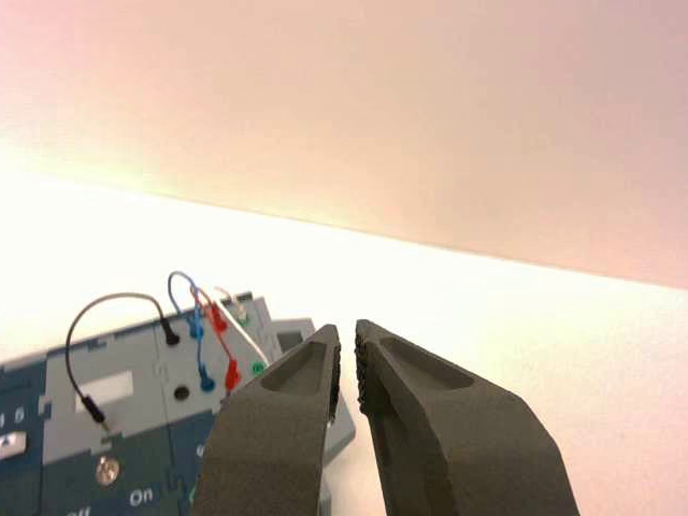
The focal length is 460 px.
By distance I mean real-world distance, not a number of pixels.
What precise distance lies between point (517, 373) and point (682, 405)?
0.528 feet

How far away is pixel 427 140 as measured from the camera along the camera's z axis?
0.510 m

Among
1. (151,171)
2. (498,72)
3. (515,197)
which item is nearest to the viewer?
(498,72)

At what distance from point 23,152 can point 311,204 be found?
47.1 centimetres

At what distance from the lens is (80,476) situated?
34.4cm

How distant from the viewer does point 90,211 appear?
671 mm

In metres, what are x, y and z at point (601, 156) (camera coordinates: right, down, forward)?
(0.263, -0.104, 0.478)

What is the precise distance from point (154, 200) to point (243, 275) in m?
0.220

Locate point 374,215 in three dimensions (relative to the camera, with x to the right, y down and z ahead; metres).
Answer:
(0.040, -0.057, 0.611)

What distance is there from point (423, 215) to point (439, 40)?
0.220m

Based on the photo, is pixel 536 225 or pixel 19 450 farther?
pixel 536 225

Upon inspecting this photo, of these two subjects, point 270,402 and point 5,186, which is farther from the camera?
point 5,186

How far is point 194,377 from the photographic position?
40.0 centimetres

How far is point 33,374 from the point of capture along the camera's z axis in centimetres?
40.0

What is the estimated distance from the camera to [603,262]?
57.9cm

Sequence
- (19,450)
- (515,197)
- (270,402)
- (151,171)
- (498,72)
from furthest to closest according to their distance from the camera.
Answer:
(151,171) > (515,197) > (498,72) > (19,450) > (270,402)

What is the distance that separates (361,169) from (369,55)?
0.141m

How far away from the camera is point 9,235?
2.081 feet

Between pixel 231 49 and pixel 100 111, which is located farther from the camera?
pixel 100 111

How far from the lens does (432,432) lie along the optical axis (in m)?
0.074

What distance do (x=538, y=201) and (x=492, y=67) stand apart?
6.82 inches

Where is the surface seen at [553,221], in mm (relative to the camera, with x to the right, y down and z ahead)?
(246, -43, 551)

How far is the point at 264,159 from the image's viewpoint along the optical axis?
0.585m
